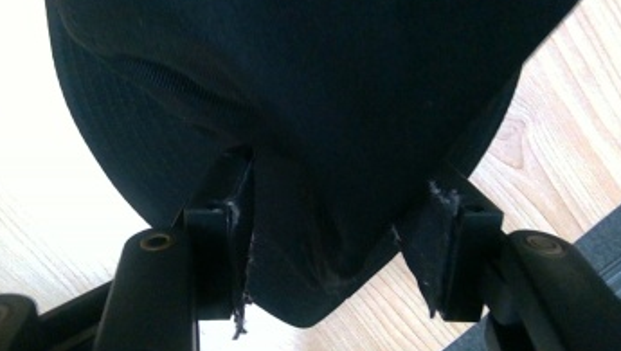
<question>Please estimate how far the surface at [553, 114] lies from the surface at [612, 258]. (Unit: inches) Just the number.</question>
<answer>37.8</answer>
<question>Please estimate how far the surface at [616, 193] lies from the surface at [18, 29]. (Unit: inches) Just the number.</question>
<answer>13.8</answer>
<question>Please estimate how far the surface at [348, 306] lies from the surface at [8, 227]. (Unit: inches) Just the number.</question>
<answer>7.7</answer>
<question>Is the surface at [18, 29] less than 3.7 in from the camera?</question>
<answer>No.</answer>
